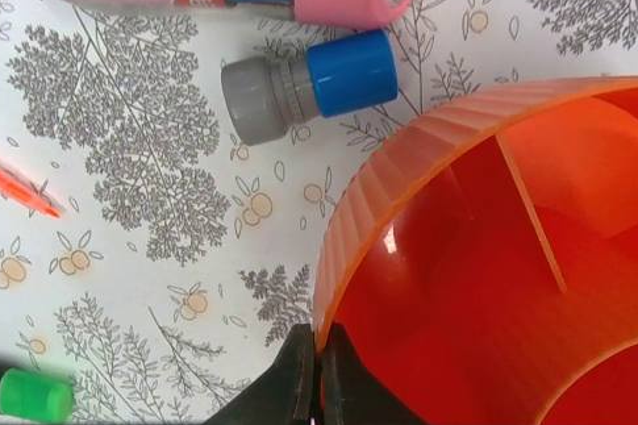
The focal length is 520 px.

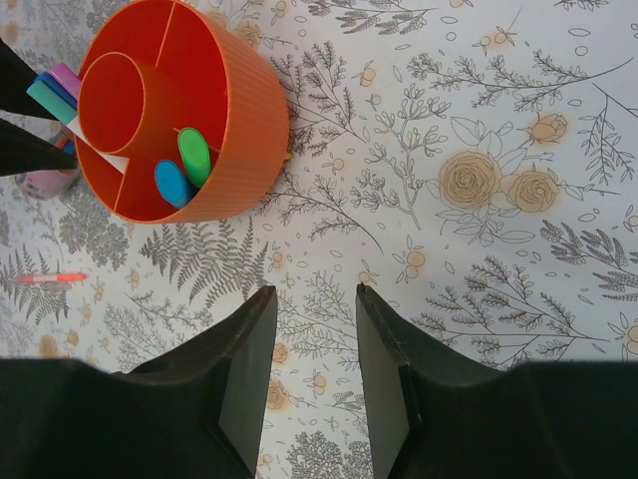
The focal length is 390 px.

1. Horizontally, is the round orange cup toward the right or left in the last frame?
Left
